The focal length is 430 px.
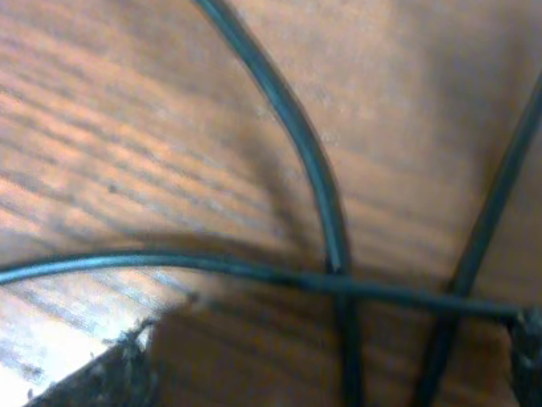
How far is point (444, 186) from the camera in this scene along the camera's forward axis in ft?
0.349

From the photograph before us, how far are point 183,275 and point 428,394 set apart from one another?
0.065m

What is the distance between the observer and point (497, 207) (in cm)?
10.4

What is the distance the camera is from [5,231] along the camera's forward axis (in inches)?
4.37

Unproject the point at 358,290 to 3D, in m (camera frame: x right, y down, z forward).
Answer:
(0.021, 0.021, 0.103)

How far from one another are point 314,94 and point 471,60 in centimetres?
4.4

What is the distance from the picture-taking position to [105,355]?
9.2 centimetres

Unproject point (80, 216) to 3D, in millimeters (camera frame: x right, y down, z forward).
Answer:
(-46, 3, 111)

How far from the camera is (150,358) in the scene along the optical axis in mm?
103

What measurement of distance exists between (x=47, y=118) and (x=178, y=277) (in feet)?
0.174

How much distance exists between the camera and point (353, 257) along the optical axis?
0.105 meters

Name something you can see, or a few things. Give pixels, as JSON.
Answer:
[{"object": "black cables", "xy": [322, 195]}]

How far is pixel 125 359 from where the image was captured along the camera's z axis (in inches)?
3.82

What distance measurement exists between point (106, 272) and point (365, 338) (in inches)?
2.53

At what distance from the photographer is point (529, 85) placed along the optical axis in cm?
11.0
